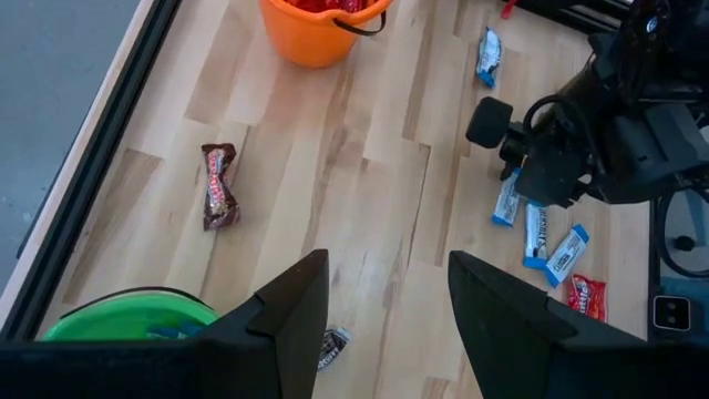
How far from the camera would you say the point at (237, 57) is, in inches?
17.7 in.
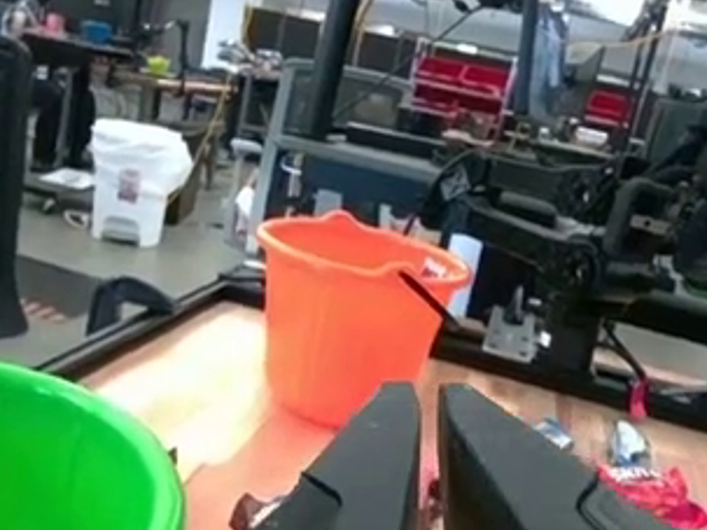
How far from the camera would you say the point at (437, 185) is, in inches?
36.6 in.
